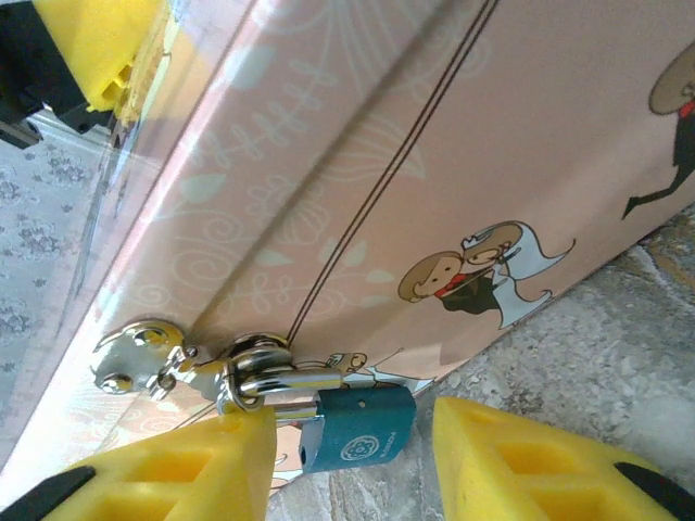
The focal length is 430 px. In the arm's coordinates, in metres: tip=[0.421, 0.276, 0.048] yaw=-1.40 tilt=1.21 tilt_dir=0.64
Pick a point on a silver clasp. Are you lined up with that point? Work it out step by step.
Silver clasp: pixel (163, 364)
Where the gripper would land, going straight down: (353, 421)
Offset right in the picture ≈ -0.001 m
Offset up in the picture ≈ 0.006 m
Picture right, in the arm's axes = (cos(yaw), sin(yaw)) = (cos(-1.40), sin(-1.40)) = (0.170, -0.985)
Picture up, in the arm's axes = (-sin(yaw), cos(yaw)) = (0.985, 0.170)
Move = offset right * picture right + offset up * picture up = -0.001 * (0.170, -0.985) + 0.006 * (0.985, 0.170) = (0.006, 0.002) m
Target = tip + move = (0.421, 0.276) + (0.006, 0.002) = (0.427, 0.278) m
Length of the move = sqrt(0.006^2 + 0.002^2) = 0.006 m
Lined up (within 0.02 m)? 0.006 < 0.02, so yes
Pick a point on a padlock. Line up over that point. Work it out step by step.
Padlock: pixel (358, 427)
Where the gripper would land, going straight down: (353, 421)
Offset right in the picture ≈ -0.004 m
Offset up in the picture ≈ 0.001 m
Picture right, in the arm's axes = (cos(yaw), sin(yaw)) = (cos(-1.40), sin(-1.40)) = (0.170, -0.985)
Picture up, in the arm's axes = (-sin(yaw), cos(yaw)) = (0.985, 0.170)
Move = offset right * picture right + offset up * picture up = -0.004 * (0.170, -0.985) + 0.001 * (0.985, 0.170) = (0.000, 0.004) m
Target = tip + move = (0.421, 0.276) + (0.000, 0.004) = (0.421, 0.280) m
Length of the move = sqrt(0.000^2 + 0.004^2) = 0.004 m
Lined up already (within 0.02 m)? 0.004 < 0.02, so yes
